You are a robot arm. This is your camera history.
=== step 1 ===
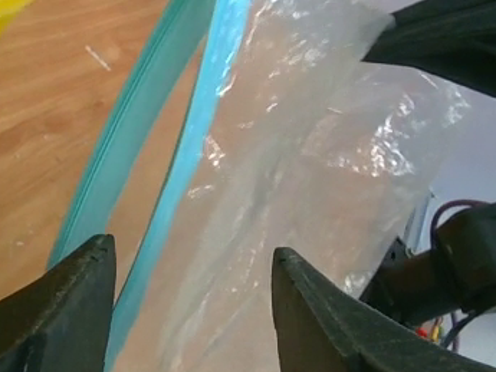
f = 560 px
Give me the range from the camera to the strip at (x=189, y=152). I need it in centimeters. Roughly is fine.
15
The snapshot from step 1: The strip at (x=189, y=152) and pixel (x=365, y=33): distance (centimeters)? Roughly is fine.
9
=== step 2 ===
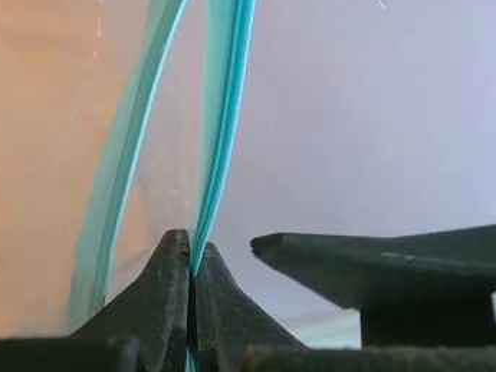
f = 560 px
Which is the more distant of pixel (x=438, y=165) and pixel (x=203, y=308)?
pixel (x=438, y=165)
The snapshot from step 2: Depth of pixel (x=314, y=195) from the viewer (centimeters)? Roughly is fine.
73
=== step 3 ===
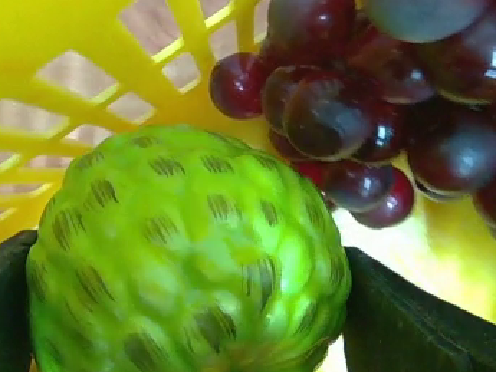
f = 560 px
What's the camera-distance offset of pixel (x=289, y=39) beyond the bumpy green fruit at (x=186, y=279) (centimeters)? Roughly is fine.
3
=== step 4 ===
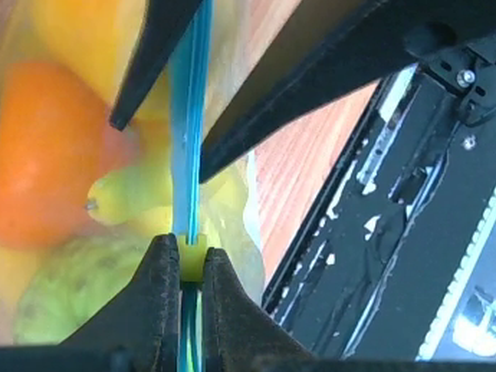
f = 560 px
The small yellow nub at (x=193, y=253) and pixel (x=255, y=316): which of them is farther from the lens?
small yellow nub at (x=193, y=253)
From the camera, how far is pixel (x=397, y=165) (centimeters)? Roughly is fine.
44
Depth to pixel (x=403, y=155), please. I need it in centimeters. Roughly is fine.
45
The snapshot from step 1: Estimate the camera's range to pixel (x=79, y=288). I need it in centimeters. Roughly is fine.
10
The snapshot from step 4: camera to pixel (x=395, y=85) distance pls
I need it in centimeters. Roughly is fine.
45
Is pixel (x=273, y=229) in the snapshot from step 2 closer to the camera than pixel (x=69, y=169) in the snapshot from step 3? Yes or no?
no
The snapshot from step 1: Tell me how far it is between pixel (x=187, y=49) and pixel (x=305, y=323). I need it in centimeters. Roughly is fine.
8
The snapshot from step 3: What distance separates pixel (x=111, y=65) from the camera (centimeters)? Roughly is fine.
11
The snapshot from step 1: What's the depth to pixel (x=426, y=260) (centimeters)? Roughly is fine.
54
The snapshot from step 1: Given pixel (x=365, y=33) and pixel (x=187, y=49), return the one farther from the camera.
pixel (x=365, y=33)
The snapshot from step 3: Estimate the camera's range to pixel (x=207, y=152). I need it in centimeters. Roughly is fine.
11
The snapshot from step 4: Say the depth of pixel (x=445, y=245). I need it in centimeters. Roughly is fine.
45
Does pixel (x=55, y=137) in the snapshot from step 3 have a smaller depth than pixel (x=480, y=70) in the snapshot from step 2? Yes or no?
yes
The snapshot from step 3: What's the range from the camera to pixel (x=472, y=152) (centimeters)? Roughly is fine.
13
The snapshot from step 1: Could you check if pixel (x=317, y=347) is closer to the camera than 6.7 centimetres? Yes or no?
no
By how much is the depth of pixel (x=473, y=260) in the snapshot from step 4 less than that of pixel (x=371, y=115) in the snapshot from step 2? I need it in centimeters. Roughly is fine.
24
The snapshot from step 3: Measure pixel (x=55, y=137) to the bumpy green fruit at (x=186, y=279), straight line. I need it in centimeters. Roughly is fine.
6
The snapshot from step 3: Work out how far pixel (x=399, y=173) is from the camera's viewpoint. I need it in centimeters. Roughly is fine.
17
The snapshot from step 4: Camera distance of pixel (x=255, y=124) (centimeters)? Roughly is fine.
13
